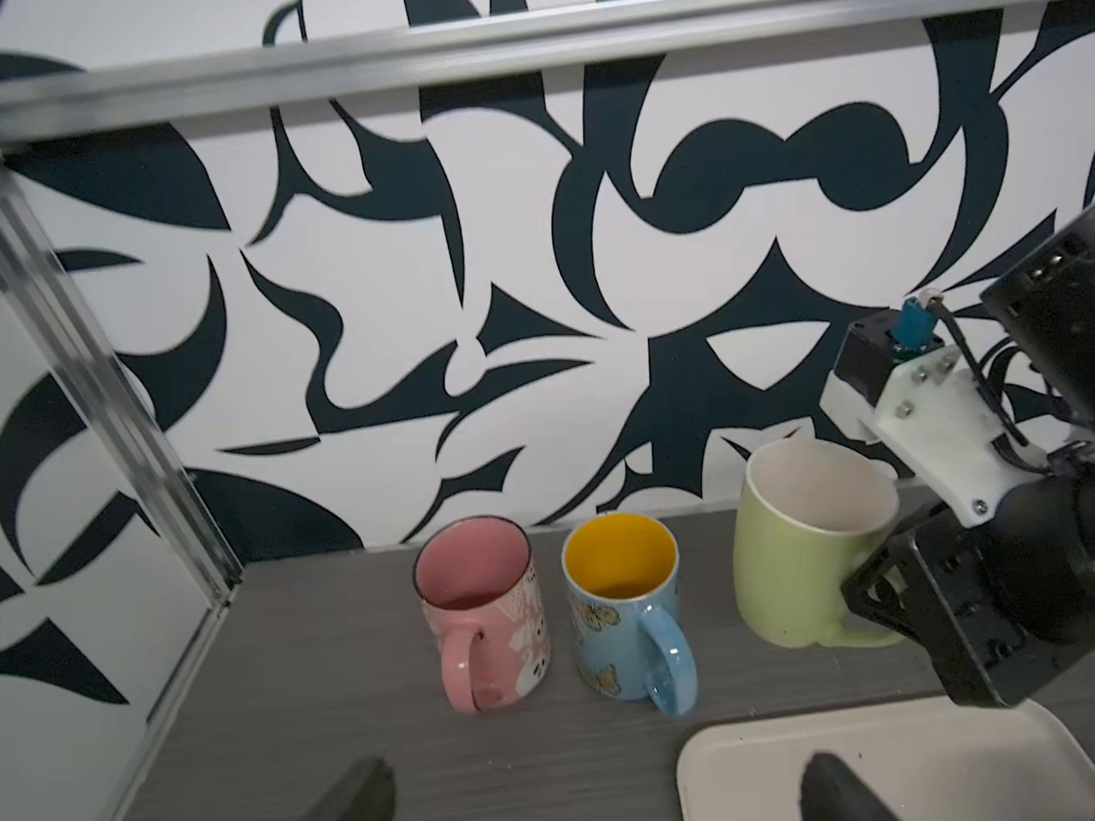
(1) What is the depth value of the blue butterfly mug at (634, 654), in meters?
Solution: 0.410
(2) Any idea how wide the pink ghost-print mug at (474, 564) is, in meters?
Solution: 0.079
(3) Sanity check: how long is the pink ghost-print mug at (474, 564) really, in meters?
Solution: 0.139
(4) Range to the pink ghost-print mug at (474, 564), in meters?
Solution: 0.460
